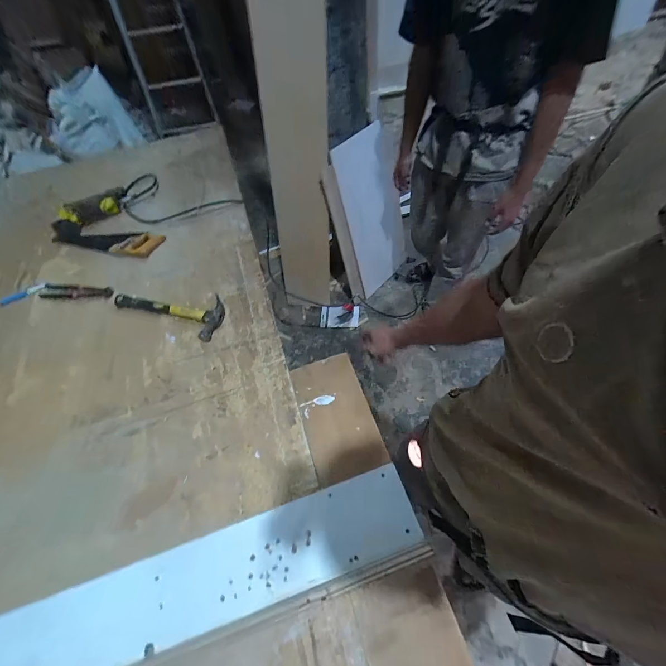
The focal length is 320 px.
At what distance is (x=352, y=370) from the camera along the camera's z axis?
71.4 centimetres

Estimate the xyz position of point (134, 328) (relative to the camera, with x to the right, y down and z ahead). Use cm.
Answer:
(-53.7, -1.1, 85.2)

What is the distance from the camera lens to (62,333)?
79.0cm

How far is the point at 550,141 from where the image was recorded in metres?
0.900

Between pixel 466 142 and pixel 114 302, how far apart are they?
1.130 m

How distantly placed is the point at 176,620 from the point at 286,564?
0.177 meters

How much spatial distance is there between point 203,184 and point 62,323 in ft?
2.472

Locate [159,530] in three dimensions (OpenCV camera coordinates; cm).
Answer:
(-30.4, 34.6, 55.2)

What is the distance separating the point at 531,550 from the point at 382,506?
0.297 meters

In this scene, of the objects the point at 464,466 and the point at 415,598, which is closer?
the point at 464,466

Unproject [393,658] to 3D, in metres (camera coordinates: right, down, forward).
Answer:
(0.086, 0.460, 0.446)

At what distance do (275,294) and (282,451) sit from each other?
1.229m

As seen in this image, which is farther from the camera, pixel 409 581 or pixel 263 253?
pixel 263 253

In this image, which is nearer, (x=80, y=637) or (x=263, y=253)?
(x=80, y=637)

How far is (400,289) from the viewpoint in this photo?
186.0cm

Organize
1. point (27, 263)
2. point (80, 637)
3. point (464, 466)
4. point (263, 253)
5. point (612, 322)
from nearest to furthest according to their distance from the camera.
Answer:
point (612, 322), point (464, 466), point (80, 637), point (27, 263), point (263, 253)

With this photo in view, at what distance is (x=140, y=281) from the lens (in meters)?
0.945

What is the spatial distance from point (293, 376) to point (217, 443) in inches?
7.94

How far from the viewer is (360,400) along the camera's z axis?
66.8 centimetres

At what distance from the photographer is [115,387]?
847mm

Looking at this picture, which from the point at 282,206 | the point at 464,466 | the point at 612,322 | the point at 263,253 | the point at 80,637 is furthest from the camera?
the point at 263,253

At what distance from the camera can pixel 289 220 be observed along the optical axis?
67.58 inches

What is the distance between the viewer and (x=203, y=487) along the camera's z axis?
58.8 centimetres
